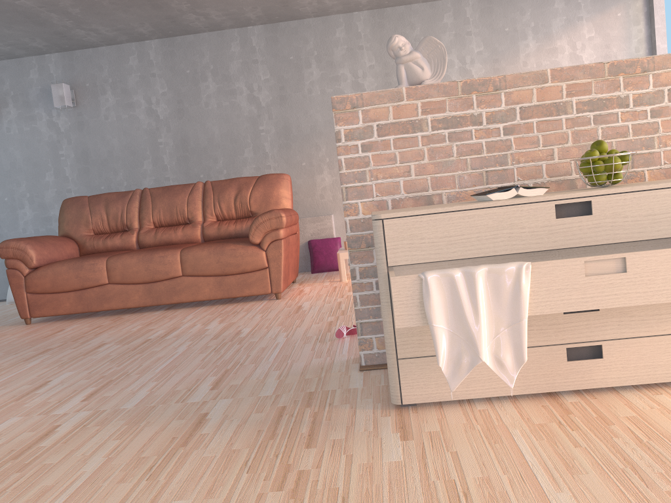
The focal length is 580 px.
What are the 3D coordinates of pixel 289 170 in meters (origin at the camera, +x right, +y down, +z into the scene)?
(-0.47, -0.82, 5.86)

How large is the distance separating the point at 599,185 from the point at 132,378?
2.01 meters

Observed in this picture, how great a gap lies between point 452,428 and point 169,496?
2.52 feet

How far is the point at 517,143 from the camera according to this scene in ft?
7.03

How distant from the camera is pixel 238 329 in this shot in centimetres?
333

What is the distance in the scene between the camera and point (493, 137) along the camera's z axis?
215cm

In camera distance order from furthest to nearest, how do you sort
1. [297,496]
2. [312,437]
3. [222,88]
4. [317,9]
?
[222,88]
[317,9]
[312,437]
[297,496]

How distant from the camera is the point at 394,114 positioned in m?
2.16

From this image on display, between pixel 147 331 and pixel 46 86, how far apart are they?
12.1 ft

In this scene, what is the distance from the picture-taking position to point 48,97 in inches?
234

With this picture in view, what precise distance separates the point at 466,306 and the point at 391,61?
4627 millimetres

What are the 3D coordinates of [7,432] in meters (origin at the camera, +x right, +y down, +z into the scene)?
(-1.13, 0.63, 2.01)

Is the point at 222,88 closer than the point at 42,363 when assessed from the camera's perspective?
No

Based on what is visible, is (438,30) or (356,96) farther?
(438,30)

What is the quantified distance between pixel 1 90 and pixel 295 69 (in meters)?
3.05

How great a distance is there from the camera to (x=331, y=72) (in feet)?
18.8

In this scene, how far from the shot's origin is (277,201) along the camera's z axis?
191 inches

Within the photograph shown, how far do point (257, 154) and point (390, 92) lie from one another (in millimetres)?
3856

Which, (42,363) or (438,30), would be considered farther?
(438,30)

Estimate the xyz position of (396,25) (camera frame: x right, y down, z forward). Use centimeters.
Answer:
(60, -220, 565)

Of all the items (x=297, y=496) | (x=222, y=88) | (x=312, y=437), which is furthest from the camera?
(x=222, y=88)

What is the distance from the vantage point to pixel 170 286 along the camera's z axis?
4.25 metres

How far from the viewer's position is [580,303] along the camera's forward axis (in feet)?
5.01
